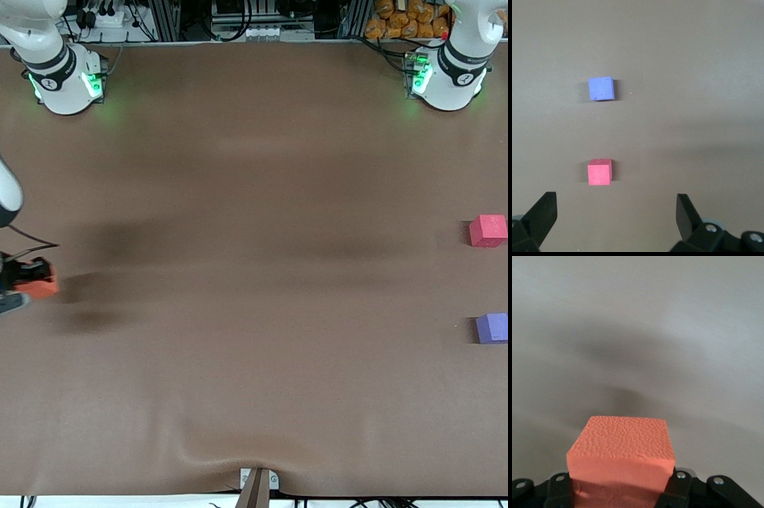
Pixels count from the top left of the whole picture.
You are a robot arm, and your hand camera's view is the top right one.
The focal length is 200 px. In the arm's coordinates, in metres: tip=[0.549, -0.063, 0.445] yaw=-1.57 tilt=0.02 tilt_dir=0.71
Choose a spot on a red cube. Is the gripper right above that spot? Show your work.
Red cube: at (600, 173)
Spot straight below the gripper: (628, 138)
Offset right in the picture ≈ -0.080 m
Offset up in the picture ≈ -0.091 m
Picture right, in the arm's axes = (cos(yaw), sin(yaw)) = (cos(-1.57), sin(-1.57)) = (0.001, -1.000)
Picture up, in the arm's axes = (-sin(yaw), cos(yaw)) = (1.000, 0.001)
Move = offset right · picture right + offset up · picture up = -0.080 · (0.001, -1.000) + (-0.091) · (1.000, 0.001) = (-0.091, 0.080) m
New position = tip + move = (0.549, -0.063) + (-0.091, 0.080) = (0.458, 0.017) m
Distance to move = √((-0.091)² + 0.080²) = 0.121 m
Lined up (within 0.02 m)? 0.121 ≥ 0.02, so no
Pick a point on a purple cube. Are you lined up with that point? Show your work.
Purple cube: at (602, 88)
Spot straight below the gripper: (628, 138)
Offset right in the picture ≈ -0.066 m
Offset up in the picture ≈ 0.139 m
Picture right, in the arm's axes = (cos(yaw), sin(yaw)) = (cos(-1.57), sin(-1.57)) = (0.001, -1.000)
Picture up, in the arm's axes = (-sin(yaw), cos(yaw)) = (1.000, 0.001)
Move = offset right · picture right + offset up · picture up = -0.066 · (0.001, -1.000) + 0.139 · (1.000, 0.001) = (0.139, 0.066) m
New position = tip + move = (0.549, -0.063) + (0.139, 0.066) = (0.688, 0.003) m
Distance to move = √(0.139² + 0.066²) = 0.154 m
Lined up (within 0.02 m)? 0.154 ≥ 0.02, so no
